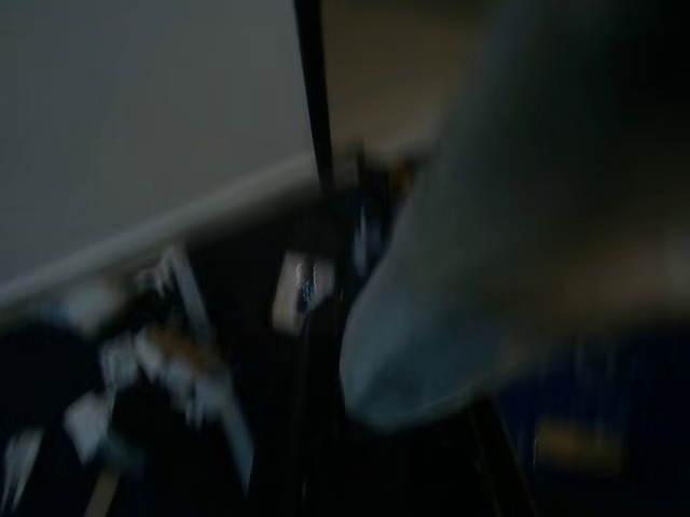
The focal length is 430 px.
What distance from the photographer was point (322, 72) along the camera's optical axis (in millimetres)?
518

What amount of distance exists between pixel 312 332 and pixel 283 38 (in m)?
0.46

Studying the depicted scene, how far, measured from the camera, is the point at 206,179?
1.983 feet

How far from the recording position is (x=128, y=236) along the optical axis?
2.088 ft

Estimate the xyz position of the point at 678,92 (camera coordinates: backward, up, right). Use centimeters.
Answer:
(-4.2, 1.7, 3.4)

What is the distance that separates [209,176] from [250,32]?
0.22 m

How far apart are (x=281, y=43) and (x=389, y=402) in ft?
1.59

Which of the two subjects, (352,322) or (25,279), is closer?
(352,322)

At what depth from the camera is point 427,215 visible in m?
0.06

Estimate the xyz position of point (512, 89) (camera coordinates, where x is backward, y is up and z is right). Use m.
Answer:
(-0.047, 0.019, 0.019)

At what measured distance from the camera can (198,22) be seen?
1.342ft

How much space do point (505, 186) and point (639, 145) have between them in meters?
0.01

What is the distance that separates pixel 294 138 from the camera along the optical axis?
60.3 centimetres

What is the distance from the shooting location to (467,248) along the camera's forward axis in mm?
54

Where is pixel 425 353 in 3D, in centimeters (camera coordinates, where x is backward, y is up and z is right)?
(-6.2, -1.3, 1.2)

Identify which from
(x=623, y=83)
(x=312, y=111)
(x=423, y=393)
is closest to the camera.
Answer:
(x=623, y=83)

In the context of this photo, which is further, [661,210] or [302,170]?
[302,170]

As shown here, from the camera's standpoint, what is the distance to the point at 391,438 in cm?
6.5

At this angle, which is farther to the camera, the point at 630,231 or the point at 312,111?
the point at 312,111

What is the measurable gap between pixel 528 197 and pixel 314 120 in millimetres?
568

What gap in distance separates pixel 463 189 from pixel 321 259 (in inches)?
24.87

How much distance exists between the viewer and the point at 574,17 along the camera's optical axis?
0.06 m

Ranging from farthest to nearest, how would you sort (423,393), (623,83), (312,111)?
(312,111) → (423,393) → (623,83)
